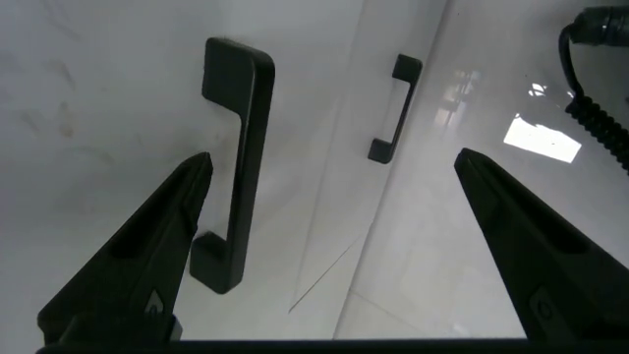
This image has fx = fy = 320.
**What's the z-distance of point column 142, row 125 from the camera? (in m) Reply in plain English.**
The z-distance from the camera to point column 142, row 125 is 0.097 m.

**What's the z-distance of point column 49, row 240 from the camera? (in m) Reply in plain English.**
The z-distance from the camera to point column 49, row 240 is 0.086 m.

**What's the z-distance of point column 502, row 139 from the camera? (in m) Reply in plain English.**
The z-distance from the camera to point column 502, row 139 is 0.427 m.

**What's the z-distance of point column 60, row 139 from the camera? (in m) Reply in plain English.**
The z-distance from the camera to point column 60, row 139 is 0.079 m.

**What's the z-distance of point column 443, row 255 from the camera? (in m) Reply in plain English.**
The z-distance from the camera to point column 443, row 255 is 0.514 m.

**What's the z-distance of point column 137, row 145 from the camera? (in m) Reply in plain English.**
The z-distance from the camera to point column 137, row 145 is 0.099 m.

